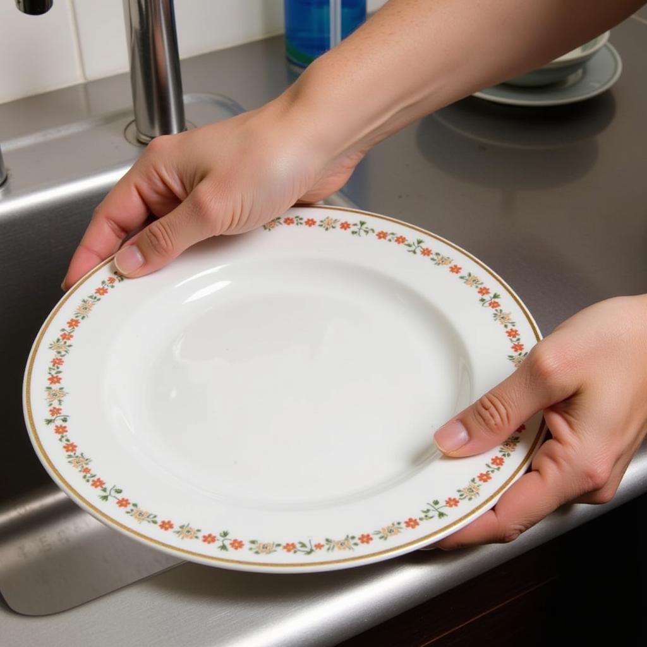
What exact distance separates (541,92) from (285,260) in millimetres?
422

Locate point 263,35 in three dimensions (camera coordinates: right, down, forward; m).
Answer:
(-0.08, -0.36, 1.10)

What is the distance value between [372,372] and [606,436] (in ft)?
0.59

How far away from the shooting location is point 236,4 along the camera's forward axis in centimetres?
104

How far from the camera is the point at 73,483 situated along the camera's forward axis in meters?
0.51

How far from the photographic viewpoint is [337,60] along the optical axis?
711mm

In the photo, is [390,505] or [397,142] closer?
[390,505]

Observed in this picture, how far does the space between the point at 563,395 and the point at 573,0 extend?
0.38 metres

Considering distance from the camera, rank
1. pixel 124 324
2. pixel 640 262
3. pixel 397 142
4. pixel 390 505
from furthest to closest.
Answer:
pixel 397 142, pixel 640 262, pixel 124 324, pixel 390 505

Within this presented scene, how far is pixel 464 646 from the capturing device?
2.25ft

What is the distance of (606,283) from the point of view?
0.77m

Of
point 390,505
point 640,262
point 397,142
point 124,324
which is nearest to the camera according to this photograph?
point 390,505

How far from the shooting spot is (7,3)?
87 centimetres

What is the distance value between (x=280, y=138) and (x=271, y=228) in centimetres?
8

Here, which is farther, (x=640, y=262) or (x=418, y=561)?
(x=640, y=262)

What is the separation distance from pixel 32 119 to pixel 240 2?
288 millimetres

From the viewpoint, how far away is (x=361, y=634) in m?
0.57

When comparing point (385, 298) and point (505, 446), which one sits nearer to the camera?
point (505, 446)

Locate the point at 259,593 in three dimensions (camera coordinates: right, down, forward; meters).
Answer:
(-0.04, 0.16, 0.52)

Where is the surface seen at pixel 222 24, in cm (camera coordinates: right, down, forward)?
(-12, -36, 105)

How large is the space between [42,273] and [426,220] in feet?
1.26

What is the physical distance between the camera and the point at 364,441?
0.59 meters

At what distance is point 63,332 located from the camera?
62cm
